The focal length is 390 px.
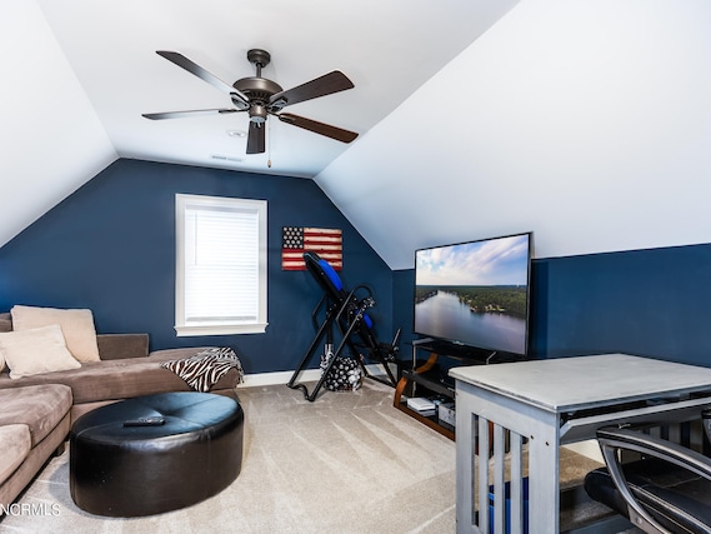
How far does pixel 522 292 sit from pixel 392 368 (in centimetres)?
276

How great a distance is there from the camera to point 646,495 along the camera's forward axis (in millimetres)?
1357

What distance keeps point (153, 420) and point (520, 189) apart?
2804 millimetres

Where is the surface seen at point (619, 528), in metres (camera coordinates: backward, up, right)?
(-1.92, -1.26, 1.27)

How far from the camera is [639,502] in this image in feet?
4.29

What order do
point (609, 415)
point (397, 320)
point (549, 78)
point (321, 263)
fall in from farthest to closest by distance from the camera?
point (397, 320), point (321, 263), point (549, 78), point (609, 415)

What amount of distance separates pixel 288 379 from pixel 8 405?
2898mm

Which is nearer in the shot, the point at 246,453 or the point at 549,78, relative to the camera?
the point at 549,78

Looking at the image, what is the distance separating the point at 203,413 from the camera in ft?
7.78

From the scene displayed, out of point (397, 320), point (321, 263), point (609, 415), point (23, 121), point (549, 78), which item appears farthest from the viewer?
point (397, 320)

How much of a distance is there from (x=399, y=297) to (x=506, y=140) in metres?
3.03

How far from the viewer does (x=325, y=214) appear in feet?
16.9

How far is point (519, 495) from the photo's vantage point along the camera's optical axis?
1.54m

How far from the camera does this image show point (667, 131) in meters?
1.91

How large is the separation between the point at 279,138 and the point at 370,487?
9.63 feet

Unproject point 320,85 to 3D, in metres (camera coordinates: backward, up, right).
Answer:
(-2.00, 0.93, -0.18)

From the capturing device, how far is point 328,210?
17.0 feet

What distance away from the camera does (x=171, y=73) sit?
2.51 m

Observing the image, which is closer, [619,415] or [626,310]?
[619,415]

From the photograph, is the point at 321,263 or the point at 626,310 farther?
the point at 321,263

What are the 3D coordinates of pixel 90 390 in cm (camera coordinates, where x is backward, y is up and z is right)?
(-298, -95, -204)

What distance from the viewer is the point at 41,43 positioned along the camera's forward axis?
2.12 metres

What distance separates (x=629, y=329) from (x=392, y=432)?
1862 mm
